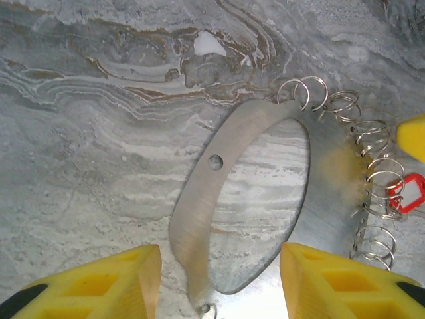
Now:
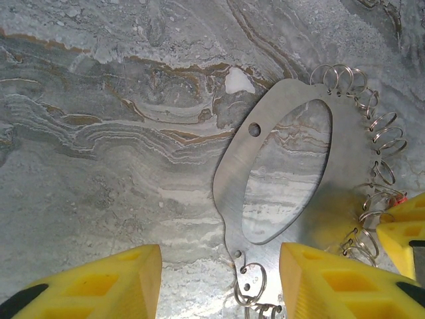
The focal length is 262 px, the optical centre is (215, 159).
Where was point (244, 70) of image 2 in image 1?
[214, 33]
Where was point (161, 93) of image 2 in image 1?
[126, 53]
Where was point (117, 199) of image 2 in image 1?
[78, 150]
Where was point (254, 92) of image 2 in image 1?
[225, 54]
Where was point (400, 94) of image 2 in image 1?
[391, 62]
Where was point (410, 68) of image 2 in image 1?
[401, 37]
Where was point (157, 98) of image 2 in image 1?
[121, 57]
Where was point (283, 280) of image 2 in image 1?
on the gripper
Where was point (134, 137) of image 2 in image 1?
[97, 92]
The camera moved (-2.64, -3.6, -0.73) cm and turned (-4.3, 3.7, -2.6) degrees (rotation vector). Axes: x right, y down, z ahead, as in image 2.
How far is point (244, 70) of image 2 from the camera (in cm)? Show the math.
In image 1: (214, 33)
Lens distortion: small
With the camera's turn undone = (214, 33) rotated by (4.3, -3.7, 2.6) degrees = (203, 7)
Disparity in y = 7 - 70 = -63 px
Pixels from centre = 7 - 159 = -152 px
Depth = (focal length × move down - pixels from centre × move ahead) / disparity = (262 × (-3.6) - (-152) × (-0.73)) / (-63) = (-943.2 - 110.96) / (-63) = -1054.16 / (-63) = 16.7 cm
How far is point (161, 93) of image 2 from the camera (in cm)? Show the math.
In image 1: (126, 53)
Lens distortion: small
With the camera's turn undone = (126, 53) rotated by (4.3, -3.7, 2.6) degrees = (109, 22)
Disparity in y = 22 - 93 = -71 px
Pixels from centre = 22 - 159 = -137 px
Depth = (focal length × move down - pixels from centre × move ahead) / disparity = (262 × (-3.6) - (-137) × (-0.73)) / (-71) = (-943.2 - 100.01) / (-71) = -1043.21 / (-71) = 14.7 cm
